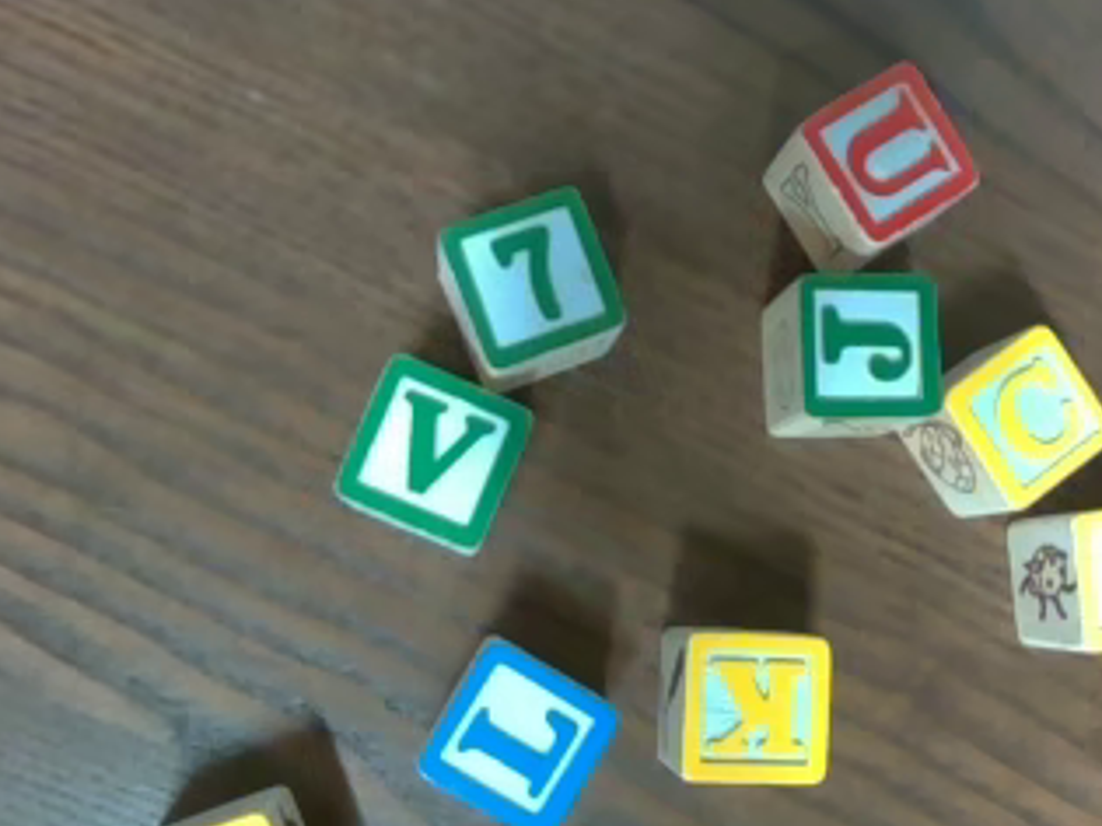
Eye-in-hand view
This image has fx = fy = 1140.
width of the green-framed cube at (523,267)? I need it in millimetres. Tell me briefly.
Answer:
In reality, the green-framed cube at (523,267) is 31 millimetres wide.
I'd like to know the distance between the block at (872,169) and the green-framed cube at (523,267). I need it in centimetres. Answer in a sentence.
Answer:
Taking depth into account, the block at (872,169) and the green-framed cube at (523,267) are 7.6 centimetres apart.
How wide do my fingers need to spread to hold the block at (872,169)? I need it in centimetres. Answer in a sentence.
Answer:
The real width of the block at (872,169) is roughly 3.8 centimetres.
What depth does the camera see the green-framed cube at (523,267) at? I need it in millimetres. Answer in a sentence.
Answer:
Measured from the camera, the green-framed cube at (523,267) is 222 millimetres away.
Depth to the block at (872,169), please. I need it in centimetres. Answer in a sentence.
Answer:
In camera coordinates, the block at (872,169) has a depth of 23.4 centimetres.
